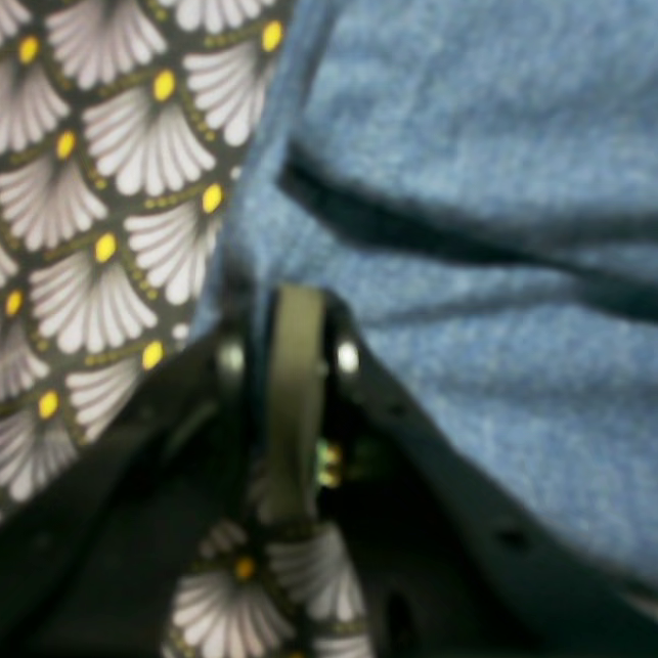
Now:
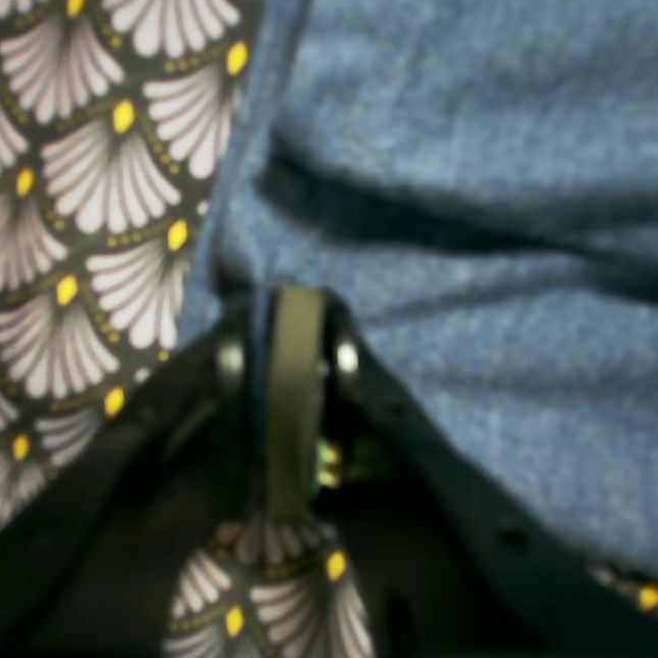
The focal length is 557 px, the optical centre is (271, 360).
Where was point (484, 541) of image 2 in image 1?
on the gripper
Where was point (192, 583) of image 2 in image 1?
out of view
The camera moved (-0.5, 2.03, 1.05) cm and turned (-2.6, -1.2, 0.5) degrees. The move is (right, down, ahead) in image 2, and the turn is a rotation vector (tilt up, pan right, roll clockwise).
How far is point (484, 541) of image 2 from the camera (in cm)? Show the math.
In image 1: it moves with the camera, so can't triangulate
Depth ≈ 6.2 cm
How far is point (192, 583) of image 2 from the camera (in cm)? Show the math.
In image 1: out of view, so can't triangulate
Depth ≈ 12.5 cm
